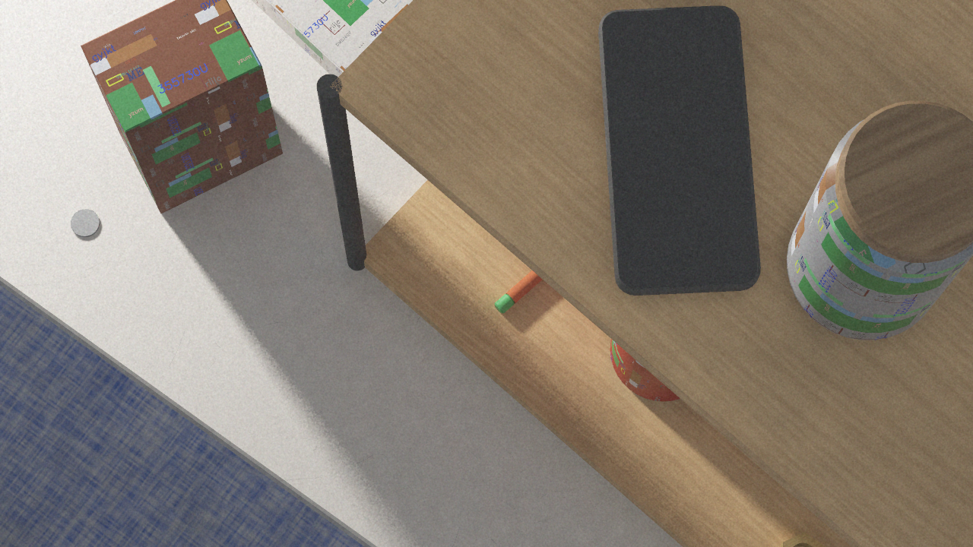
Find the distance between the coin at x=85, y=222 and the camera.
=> The coin at x=85, y=222 sits about 149.1 cm away.
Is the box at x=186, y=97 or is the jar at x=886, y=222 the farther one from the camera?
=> The box is more distant.
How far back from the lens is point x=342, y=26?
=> Depth: 149.7 cm.
